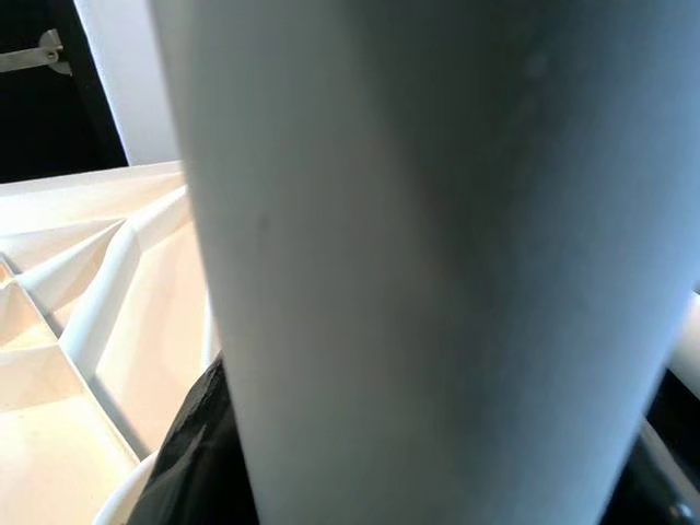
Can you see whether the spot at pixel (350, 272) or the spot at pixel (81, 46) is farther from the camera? spot at pixel (81, 46)
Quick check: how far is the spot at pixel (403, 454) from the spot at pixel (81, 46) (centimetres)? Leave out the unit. 61.4
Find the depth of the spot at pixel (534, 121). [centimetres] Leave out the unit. 4.3
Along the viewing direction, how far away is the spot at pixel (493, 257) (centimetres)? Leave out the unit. 4.7
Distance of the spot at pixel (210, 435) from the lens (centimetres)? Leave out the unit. 6.2
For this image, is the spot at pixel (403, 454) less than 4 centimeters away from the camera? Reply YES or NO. NO
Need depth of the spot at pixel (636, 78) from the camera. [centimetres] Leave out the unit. 4.2
